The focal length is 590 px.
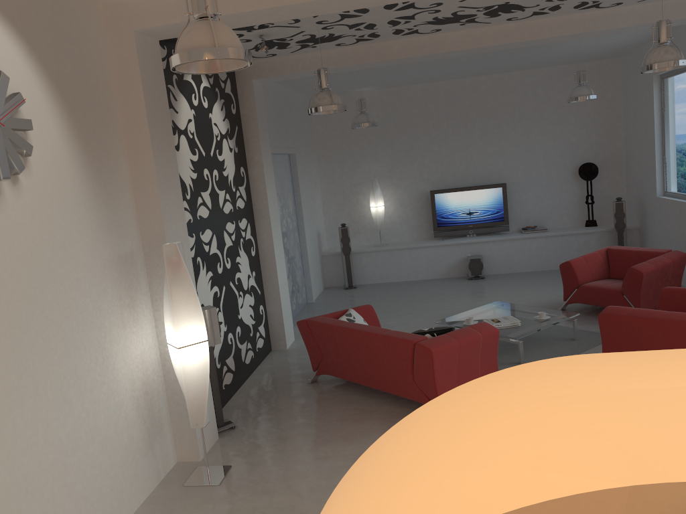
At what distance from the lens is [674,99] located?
8.45m

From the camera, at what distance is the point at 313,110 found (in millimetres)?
5565

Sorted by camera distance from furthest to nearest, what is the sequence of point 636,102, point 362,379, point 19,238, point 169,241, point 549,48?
point 636,102
point 549,48
point 362,379
point 169,241
point 19,238

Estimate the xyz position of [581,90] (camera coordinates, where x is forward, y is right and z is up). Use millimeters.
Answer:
(7975, 3206, 2244)

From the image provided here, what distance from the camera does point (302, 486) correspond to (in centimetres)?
418

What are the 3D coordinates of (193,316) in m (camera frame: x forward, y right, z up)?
(4.21, -1.06, -0.43)

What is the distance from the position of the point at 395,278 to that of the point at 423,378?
6.05m

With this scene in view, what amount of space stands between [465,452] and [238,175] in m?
6.08

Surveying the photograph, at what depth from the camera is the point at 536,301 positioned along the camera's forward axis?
8408 mm

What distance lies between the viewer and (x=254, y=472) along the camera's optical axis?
445 centimetres

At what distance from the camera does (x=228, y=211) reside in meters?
6.36

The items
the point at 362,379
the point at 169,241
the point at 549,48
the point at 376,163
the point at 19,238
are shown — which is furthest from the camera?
the point at 376,163

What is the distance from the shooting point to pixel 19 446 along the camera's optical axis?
3070mm

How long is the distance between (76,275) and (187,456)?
1.86 meters

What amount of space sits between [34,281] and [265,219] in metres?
4.04

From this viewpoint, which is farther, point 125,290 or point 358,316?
point 358,316

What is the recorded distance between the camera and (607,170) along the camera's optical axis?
1054 cm

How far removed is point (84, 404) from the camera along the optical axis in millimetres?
3631

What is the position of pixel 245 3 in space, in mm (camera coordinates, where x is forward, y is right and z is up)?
(4074, -668, 1739)

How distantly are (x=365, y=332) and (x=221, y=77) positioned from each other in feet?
10.9

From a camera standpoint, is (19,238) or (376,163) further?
(376,163)

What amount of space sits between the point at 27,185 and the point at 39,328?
0.80 meters
